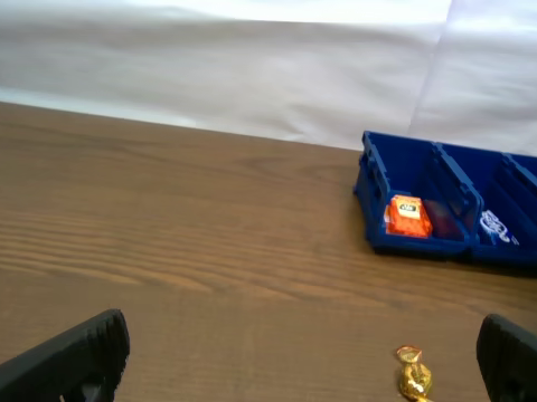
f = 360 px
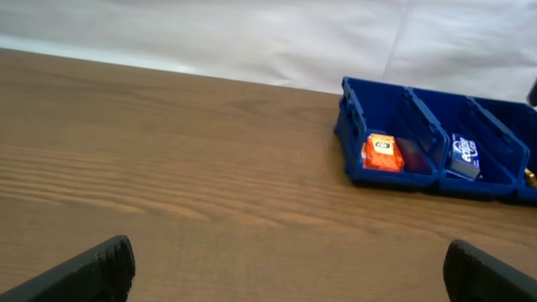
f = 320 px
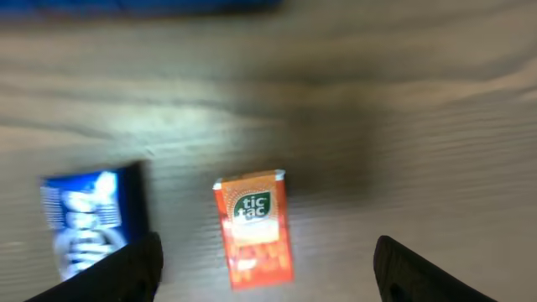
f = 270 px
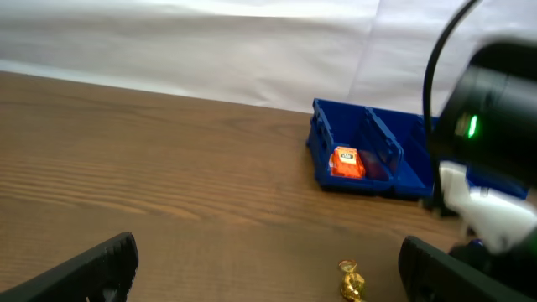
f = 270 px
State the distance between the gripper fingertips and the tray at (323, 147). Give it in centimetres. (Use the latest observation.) 34.4
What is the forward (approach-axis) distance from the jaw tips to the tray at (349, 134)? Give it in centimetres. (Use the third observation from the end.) 32.6
